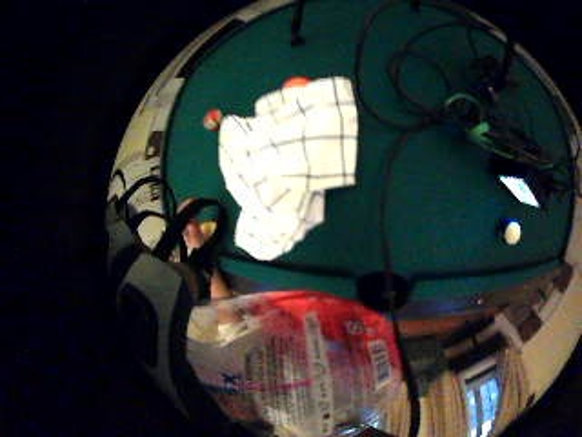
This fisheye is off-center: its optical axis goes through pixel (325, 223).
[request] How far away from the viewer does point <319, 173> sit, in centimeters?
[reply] 20.0cm.
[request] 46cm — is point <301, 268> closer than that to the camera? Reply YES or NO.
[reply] YES.
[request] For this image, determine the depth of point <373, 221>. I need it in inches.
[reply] 9.6in.
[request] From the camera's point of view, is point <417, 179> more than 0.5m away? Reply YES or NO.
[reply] NO.
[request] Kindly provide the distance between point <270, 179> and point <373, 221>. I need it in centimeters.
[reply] 19.9cm.
